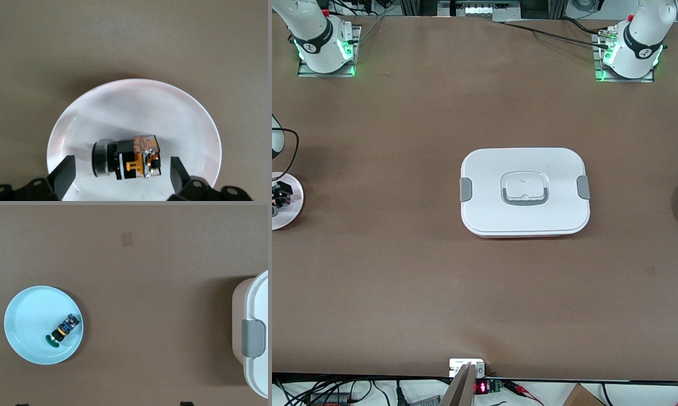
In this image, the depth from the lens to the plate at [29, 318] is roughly 58 centimetres.
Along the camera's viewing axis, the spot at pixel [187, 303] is 58 centimetres out.
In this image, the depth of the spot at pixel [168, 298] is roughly 58 centimetres.
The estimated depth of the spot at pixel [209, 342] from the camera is 59 centimetres.
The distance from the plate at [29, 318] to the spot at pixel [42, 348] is 8 centimetres.
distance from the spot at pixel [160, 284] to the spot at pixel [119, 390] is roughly 27 centimetres
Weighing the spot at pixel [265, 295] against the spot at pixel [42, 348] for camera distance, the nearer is the spot at pixel [265, 295].
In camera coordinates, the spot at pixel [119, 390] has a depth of 61 centimetres.
